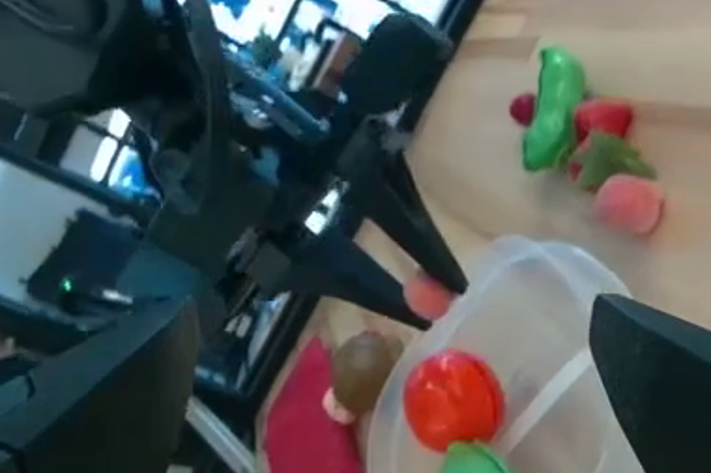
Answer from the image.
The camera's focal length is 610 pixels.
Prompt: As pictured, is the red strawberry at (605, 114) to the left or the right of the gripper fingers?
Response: right

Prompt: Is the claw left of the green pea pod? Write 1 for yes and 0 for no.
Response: 1

